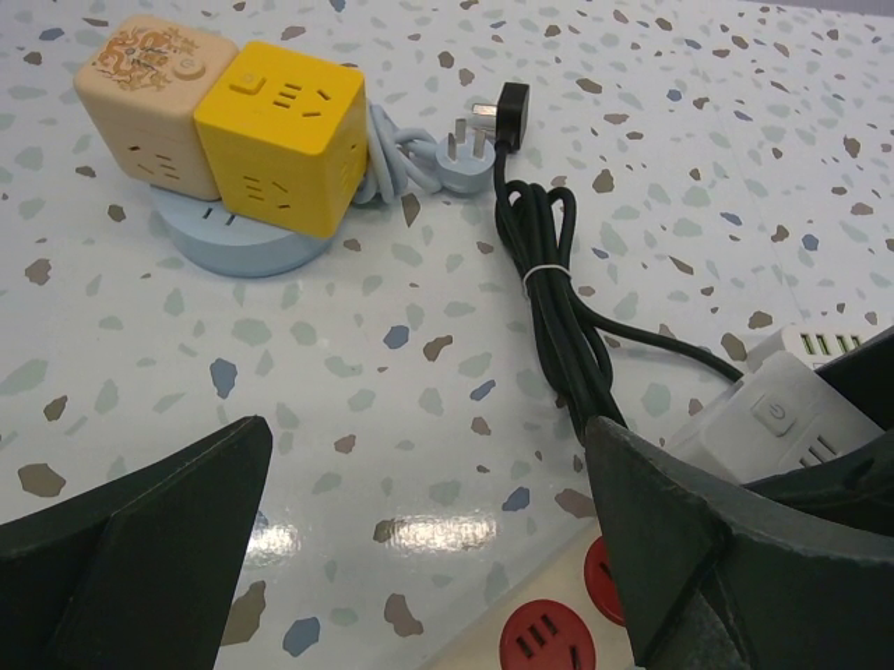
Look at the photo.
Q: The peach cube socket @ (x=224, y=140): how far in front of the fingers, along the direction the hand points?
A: 13.9 centimeters
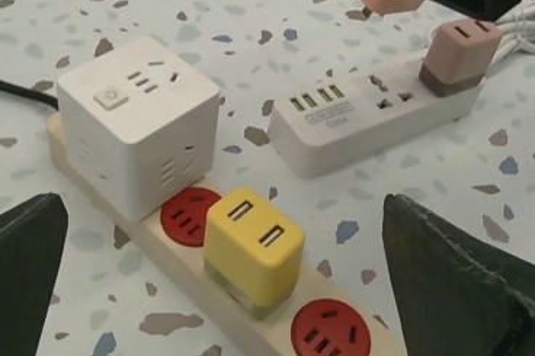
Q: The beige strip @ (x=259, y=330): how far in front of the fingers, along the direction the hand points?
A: 1.7 centimeters
